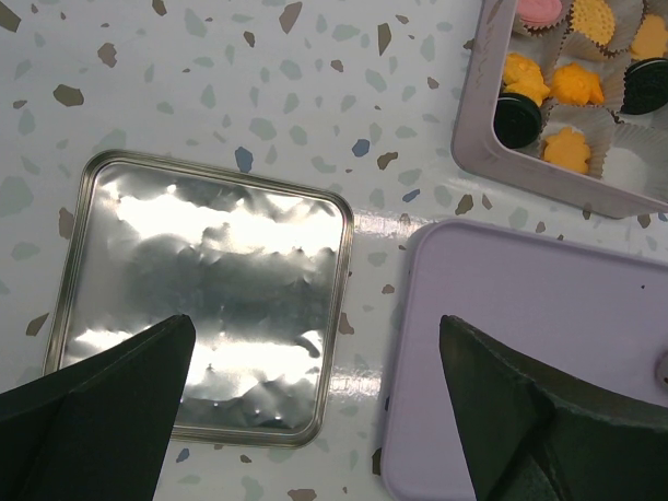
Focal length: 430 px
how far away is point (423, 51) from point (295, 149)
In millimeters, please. Roughly 134 millimeters.
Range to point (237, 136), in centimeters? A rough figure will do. Close to 31 centimeters.
